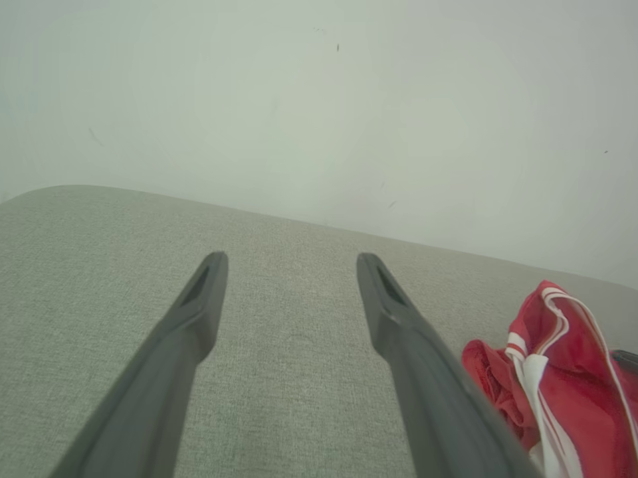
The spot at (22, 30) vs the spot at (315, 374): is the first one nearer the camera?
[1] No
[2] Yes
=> 1
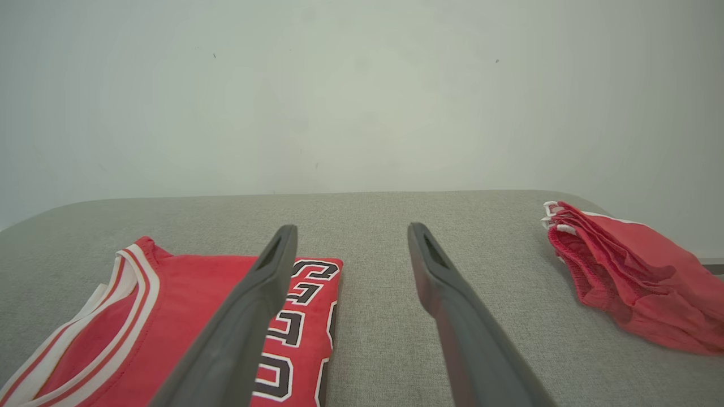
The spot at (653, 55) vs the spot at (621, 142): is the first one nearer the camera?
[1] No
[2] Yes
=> 2
